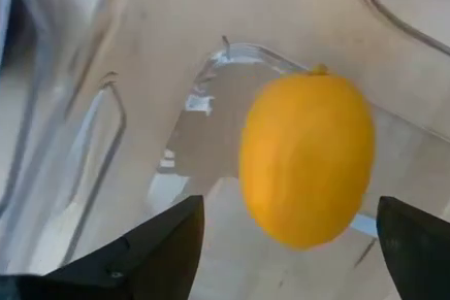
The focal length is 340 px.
In the wrist cam, what up/down offset separates the end effector's pointing axis from the round yellow toy lemon at pixel [309, 159]? Use a full sentence. -> In the eye-in-hand camera, the up/down gap between the gripper's aim and the round yellow toy lemon at pixel [309, 159] is 0.006 m up.
Before grasping the round yellow toy lemon at pixel [309, 159], does the gripper need to go left? -> No.
How far must you still advance to be level with the round yellow toy lemon at pixel [309, 159]? Use a full sentence. -> The remaining forward travel before the fingers are even with the round yellow toy lemon at pixel [309, 159] is 0.031 m.
